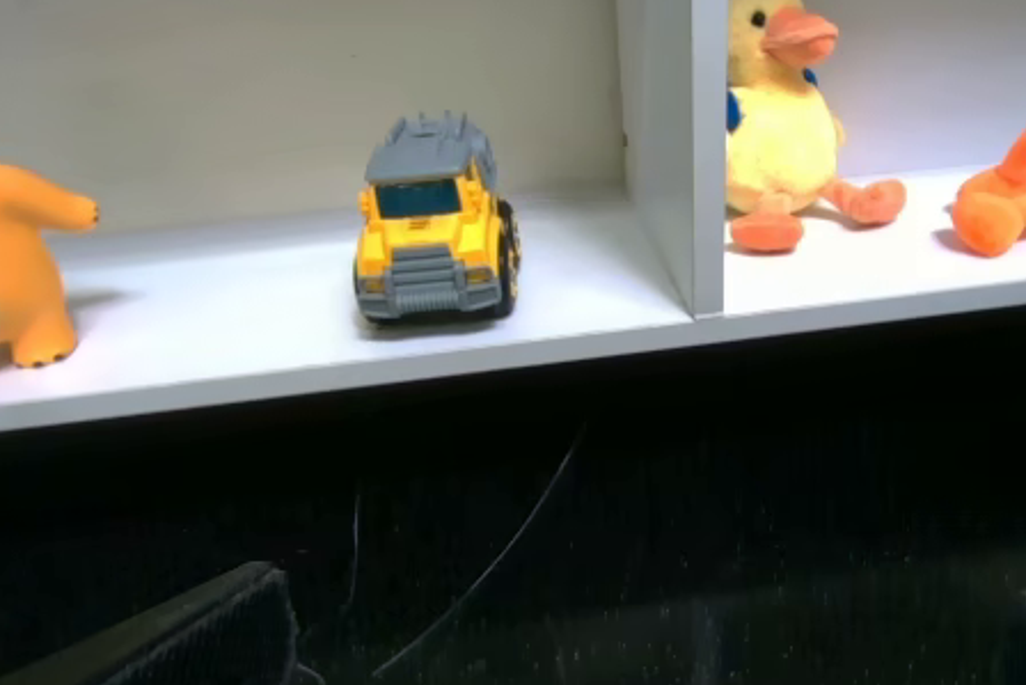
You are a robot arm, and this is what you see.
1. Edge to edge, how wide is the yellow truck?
In reality, the yellow truck is 6.5 cm wide.
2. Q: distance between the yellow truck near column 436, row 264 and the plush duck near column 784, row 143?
Straight-line distance, the yellow truck near column 436, row 264 to the plush duck near column 784, row 143: 17.6 cm.
